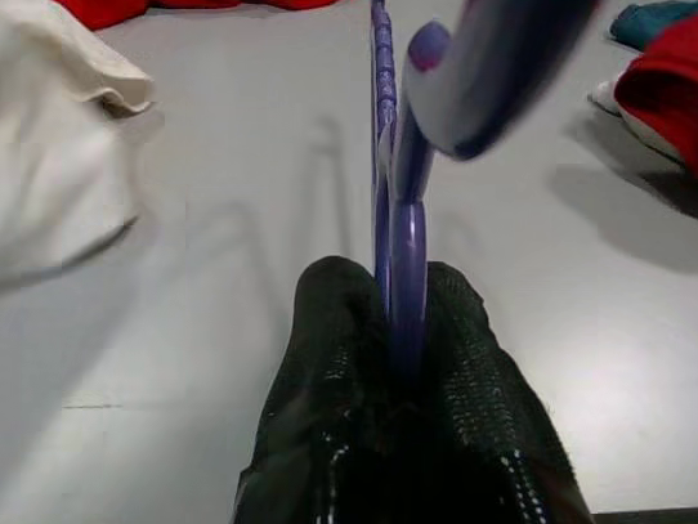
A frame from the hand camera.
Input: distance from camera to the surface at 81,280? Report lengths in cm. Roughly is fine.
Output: 21 centimeters
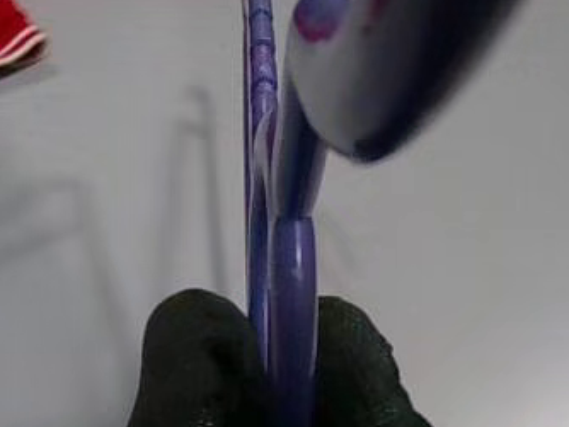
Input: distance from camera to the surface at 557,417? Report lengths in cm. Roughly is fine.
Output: 21 centimeters
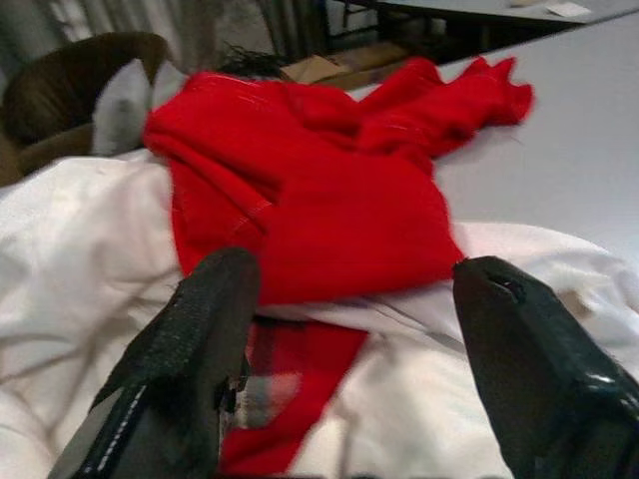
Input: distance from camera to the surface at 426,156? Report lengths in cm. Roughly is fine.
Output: 36 centimeters
